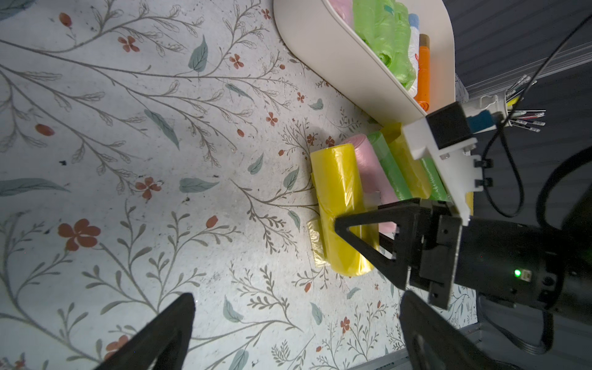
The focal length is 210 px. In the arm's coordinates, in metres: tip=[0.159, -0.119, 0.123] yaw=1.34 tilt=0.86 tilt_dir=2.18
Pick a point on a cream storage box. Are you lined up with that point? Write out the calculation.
Cream storage box: pixel (352, 64)
Spot straight below the gripper: (218, 260)
Error right in the picture: about 0.128 m
Error up in the picture: about 0.200 m
Picture right, in the arm's axes = (cos(yaw), sin(yaw)) = (cos(1.34), sin(1.34)) = (0.229, 0.973)
Picture up, in the arm's axes = (-sin(yaw), cos(yaw)) = (-0.973, 0.229)
Move = error right * picture right + error up * picture up = 0.128 * (0.229, 0.973) + 0.200 * (-0.973, 0.229) = (-0.165, 0.170) m
Target = tip + move = (0.159, -0.119) + (-0.165, 0.170) = (-0.006, 0.051) m
Length of the move = sqrt((-0.165)^2 + 0.170^2) = 0.237 m
Lined up (within 0.02 m)? 0.237 >= 0.02, so no
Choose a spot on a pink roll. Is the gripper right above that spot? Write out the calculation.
Pink roll: pixel (362, 153)
Spot straight below the gripper: (218, 260)
Error right in the picture: about 0.150 m
Error up in the picture: about 0.104 m
Picture right, in the arm's axes = (cos(yaw), sin(yaw)) = (cos(1.34), sin(1.34)) = (0.229, 0.973)
Picture up, in the arm's axes = (-sin(yaw), cos(yaw)) = (-0.973, 0.229)
Move = error right * picture right + error up * picture up = 0.150 * (0.229, 0.973) + 0.104 * (-0.973, 0.229) = (-0.067, 0.170) m
Target = tip + move = (0.159, -0.119) + (-0.067, 0.170) = (0.092, 0.051) m
Length of the move = sqrt((-0.067)^2 + 0.170^2) = 0.183 m
Lined up (within 0.02 m)? 0.183 >= 0.02, so no
